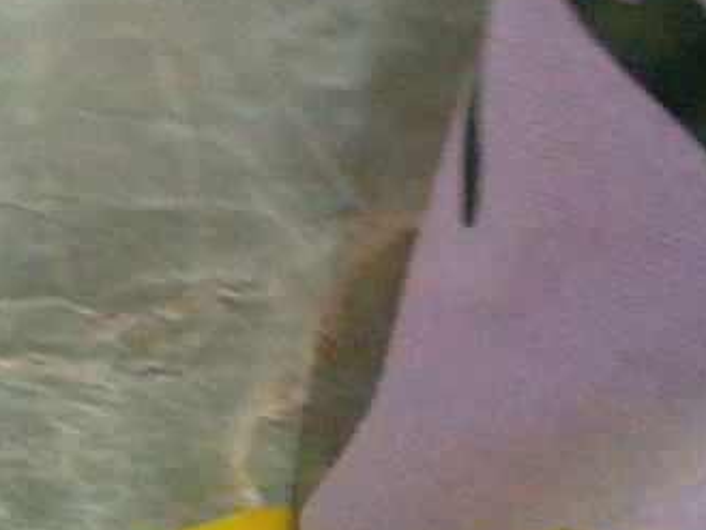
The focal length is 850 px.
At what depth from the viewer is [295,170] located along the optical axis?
80 mm

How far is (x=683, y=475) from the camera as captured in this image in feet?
0.268

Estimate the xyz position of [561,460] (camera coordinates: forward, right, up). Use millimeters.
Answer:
(78, 19, -18)

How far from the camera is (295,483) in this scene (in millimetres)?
94

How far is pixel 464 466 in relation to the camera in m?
0.079

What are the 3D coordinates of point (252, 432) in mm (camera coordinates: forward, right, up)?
(91, -11, -18)

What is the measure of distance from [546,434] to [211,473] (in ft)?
0.121

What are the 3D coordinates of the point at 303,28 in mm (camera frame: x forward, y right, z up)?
(74, -4, 21)

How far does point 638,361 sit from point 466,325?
0.050 ft

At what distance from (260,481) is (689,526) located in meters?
0.045

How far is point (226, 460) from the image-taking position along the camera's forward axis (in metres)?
0.092

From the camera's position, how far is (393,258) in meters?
0.084

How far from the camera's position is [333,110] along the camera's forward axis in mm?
77

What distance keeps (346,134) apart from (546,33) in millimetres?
20

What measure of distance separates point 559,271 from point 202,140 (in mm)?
35

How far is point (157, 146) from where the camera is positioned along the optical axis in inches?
3.09

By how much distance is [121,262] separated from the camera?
0.274 feet
